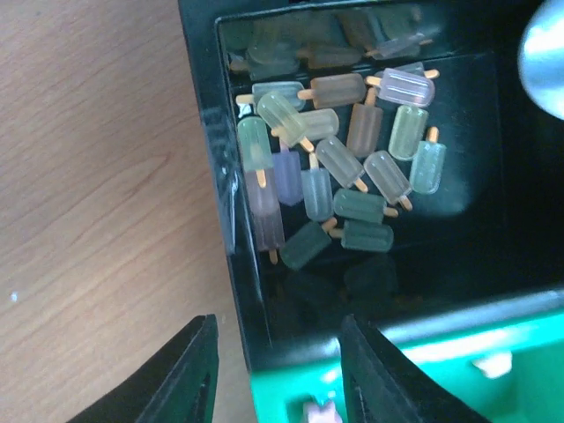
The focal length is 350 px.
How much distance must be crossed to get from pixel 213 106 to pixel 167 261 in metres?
0.107

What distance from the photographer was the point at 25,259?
17.3 cm

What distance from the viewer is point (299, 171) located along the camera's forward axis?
17.7cm

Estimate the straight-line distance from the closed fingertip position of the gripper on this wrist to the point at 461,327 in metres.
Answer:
0.066

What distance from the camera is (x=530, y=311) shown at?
4.70 inches

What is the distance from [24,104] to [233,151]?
0.430 feet

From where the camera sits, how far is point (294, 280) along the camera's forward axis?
17.6 centimetres

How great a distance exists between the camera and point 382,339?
7.5cm

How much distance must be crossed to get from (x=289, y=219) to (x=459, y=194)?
0.096 meters

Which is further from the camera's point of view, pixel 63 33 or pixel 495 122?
pixel 495 122

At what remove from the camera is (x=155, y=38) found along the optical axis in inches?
6.59

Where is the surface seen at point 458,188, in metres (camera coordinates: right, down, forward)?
(0.099, -0.014, 0.189)

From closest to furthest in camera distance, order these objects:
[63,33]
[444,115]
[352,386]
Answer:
[352,386] → [63,33] → [444,115]

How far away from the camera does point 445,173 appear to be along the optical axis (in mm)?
188

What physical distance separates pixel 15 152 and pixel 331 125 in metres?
0.157

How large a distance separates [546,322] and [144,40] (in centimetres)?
20.6

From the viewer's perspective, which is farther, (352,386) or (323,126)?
(323,126)

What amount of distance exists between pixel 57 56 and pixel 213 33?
11.3 centimetres

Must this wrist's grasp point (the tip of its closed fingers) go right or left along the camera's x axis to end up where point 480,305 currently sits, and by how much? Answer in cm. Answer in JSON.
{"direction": "right", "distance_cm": 7.0}

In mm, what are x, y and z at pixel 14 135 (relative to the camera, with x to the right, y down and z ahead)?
(-128, -38, 166)

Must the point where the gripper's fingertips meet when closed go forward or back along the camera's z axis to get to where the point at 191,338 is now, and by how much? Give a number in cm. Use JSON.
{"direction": "back", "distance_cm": 1.9}

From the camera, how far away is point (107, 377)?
0.185 m

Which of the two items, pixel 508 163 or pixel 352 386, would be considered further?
pixel 508 163

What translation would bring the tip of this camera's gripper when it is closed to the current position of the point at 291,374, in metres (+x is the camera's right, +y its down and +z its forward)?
(0.003, 0.018, 0.016)

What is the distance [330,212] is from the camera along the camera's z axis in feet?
0.594

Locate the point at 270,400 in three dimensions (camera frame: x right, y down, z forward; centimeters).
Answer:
(-0.3, 6.3, 11.5)

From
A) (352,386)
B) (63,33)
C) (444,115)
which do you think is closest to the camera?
(352,386)
